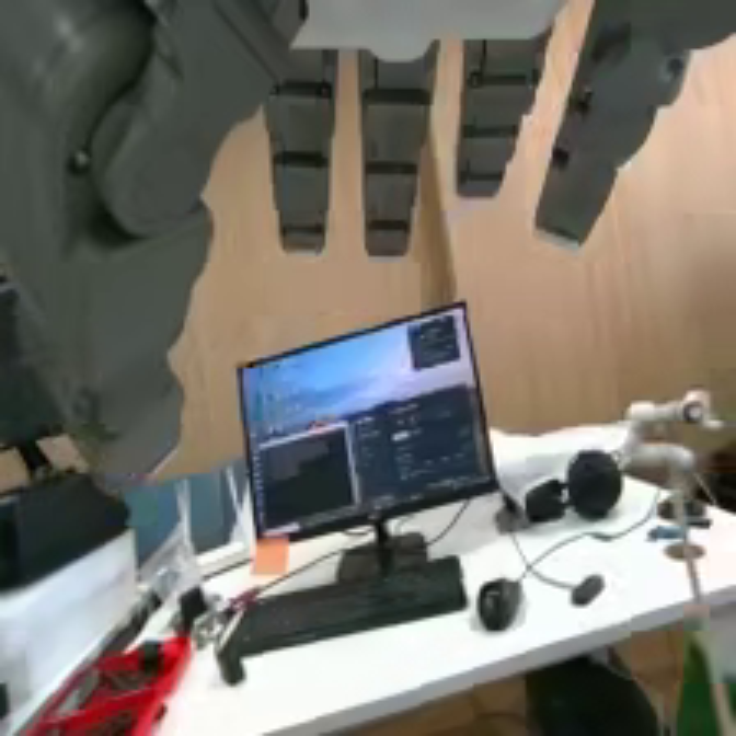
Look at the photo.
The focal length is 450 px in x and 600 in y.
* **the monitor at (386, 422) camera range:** 99.3 cm
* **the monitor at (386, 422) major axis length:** 53.0 cm
